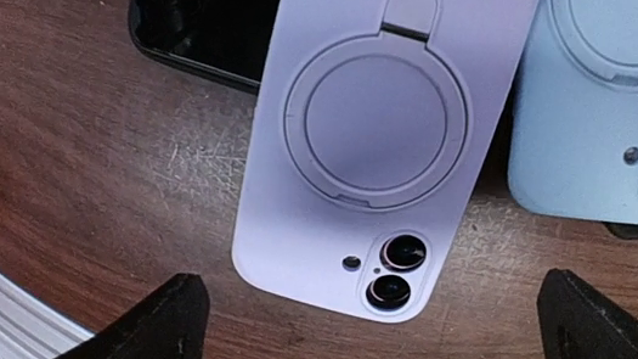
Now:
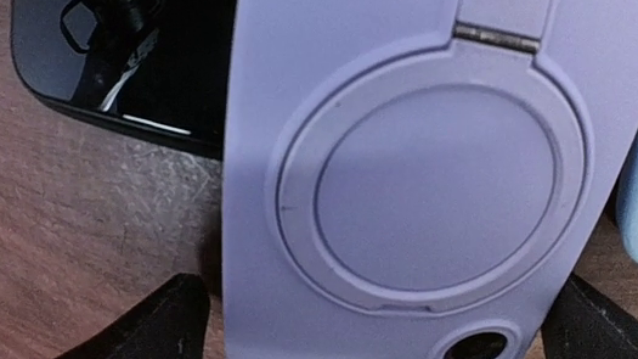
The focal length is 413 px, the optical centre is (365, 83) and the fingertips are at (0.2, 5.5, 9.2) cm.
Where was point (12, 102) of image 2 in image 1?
[109, 56]
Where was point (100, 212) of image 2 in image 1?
[160, 136]
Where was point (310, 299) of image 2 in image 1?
[295, 181]
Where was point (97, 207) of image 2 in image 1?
[159, 133]
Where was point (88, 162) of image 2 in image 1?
[158, 99]
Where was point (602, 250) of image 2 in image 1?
[507, 200]
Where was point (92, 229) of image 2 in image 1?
[151, 149]
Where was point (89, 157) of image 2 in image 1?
[160, 96]
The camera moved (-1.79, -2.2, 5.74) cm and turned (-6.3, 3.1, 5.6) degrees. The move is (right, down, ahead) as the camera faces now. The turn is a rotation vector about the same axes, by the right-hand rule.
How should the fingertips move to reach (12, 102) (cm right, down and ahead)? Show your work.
Same point in image 1: (109, 56)
Lens distortion: too large to triangulate
Depth by eye: about 8.8 cm
Right of the camera: about -10.1 cm
Down from the camera: about 0.6 cm
From the fingertips = (right, down, depth) - fingertips = (-10.1, 0.6, 8.8) - (0.2, 5.5, 9.2) = (-10.3, -4.9, -0.4) cm
Would the fingertips close on that exact spot? no
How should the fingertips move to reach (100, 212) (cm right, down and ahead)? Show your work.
Same point in image 1: (160, 136)
Lens distortion: too large to triangulate
Depth by eye: about 9.4 cm
Right of the camera: about -7.3 cm
Down from the camera: about 3.5 cm
From the fingertips = (right, down, depth) - fingertips = (-7.3, 3.5, 9.4) - (0.2, 5.5, 9.2) = (-7.5, -2.0, 0.2) cm
Would the fingertips close on that exact spot? no
